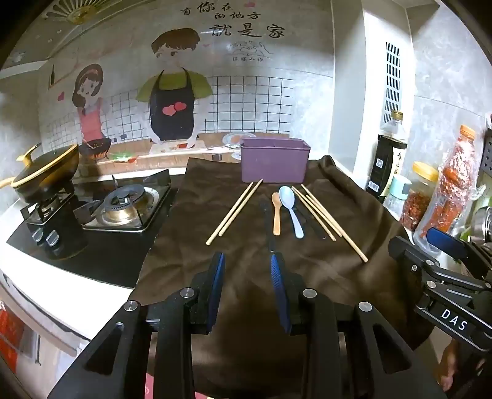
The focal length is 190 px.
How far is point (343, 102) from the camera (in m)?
0.468
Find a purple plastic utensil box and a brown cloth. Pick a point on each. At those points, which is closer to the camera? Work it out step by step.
Purple plastic utensil box: pixel (272, 160), depth ≈ 48.2 cm
Brown cloth: pixel (246, 354), depth ≈ 16.2 cm
Depths: 16.2 < 48.2
Answer: brown cloth
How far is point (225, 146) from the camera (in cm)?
62.1
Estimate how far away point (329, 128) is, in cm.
58.5
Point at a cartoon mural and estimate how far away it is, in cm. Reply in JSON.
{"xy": [171, 93], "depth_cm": 50.6}
